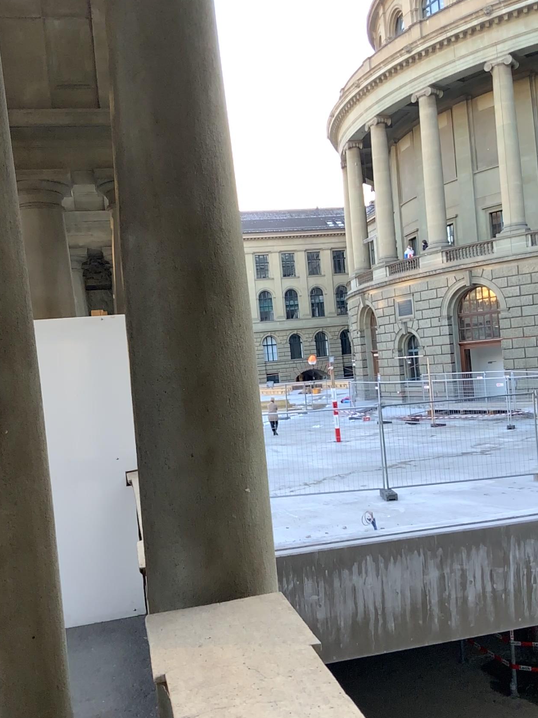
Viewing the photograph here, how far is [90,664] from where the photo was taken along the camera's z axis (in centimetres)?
393

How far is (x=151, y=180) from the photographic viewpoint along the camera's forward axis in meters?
2.04

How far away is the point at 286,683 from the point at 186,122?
5.05 ft

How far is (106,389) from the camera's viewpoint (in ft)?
15.7

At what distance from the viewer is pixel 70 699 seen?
133 inches

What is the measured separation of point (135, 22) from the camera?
2.07 meters

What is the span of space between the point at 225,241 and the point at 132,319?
0.37 metres

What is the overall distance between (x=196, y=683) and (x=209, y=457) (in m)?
0.71

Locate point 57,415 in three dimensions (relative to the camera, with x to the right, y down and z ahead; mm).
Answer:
(-1466, 394, 4740)

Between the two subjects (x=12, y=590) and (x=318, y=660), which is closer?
(x=318, y=660)

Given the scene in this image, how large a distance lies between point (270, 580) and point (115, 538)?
2908 mm

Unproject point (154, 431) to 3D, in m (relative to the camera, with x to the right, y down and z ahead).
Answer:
(-0.34, 0.22, 2.04)

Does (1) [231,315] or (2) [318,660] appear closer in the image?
(2) [318,660]

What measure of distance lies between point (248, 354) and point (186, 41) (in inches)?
37.2

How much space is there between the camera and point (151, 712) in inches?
131

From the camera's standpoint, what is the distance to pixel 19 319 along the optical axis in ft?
6.55

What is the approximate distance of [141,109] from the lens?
6.73ft

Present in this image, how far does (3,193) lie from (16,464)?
2.57ft

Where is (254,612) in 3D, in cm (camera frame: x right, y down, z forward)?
(-4, 68, 181)

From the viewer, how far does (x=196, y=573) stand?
78.9 inches
